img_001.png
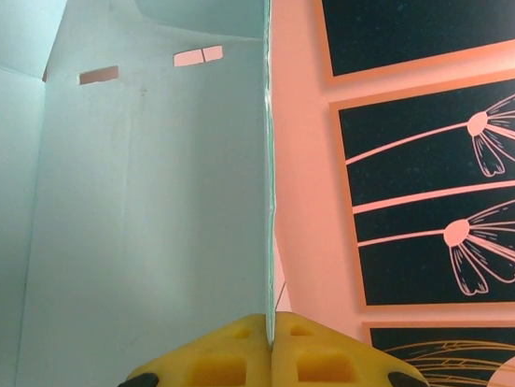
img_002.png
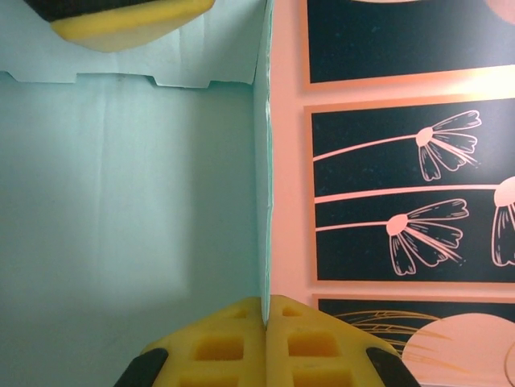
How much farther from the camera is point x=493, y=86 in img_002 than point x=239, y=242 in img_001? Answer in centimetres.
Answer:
30.8
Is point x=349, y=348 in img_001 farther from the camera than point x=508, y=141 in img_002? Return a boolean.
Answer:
false
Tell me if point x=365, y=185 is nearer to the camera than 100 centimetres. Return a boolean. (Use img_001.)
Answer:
true
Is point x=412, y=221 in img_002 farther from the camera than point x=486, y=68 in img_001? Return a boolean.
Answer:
true
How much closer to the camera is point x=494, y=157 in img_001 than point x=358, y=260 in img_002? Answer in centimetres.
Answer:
10.9
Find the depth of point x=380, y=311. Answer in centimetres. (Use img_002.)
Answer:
60.2
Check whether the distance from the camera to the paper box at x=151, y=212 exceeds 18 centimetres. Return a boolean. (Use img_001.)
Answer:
false
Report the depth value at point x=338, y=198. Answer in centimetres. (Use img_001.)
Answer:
52.8
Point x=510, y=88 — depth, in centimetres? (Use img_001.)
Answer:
42.9
